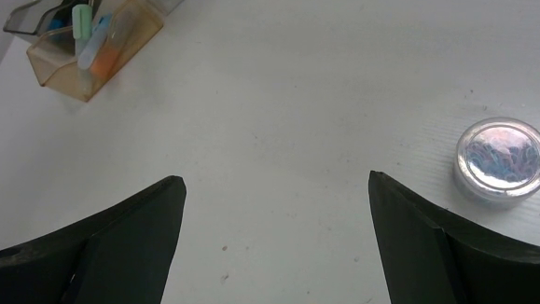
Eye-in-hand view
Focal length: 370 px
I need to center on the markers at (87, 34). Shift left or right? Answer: For the markers at (87, 34), it's left.
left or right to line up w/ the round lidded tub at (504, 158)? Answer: That's right.
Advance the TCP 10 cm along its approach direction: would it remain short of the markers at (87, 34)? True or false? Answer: true
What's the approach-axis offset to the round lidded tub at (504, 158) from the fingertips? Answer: Approx. 0.067 m.
